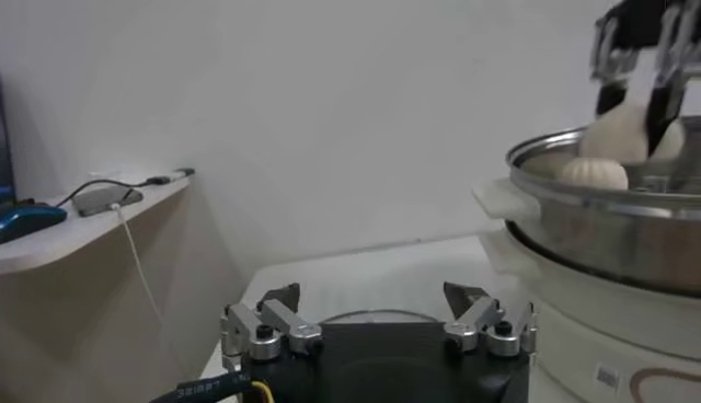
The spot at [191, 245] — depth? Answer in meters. 0.752 m
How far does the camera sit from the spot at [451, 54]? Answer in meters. 0.622 m
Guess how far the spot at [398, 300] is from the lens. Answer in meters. 0.552 m
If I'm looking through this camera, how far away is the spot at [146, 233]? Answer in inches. 29.3 in
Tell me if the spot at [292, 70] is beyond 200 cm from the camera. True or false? false
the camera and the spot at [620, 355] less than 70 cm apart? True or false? true
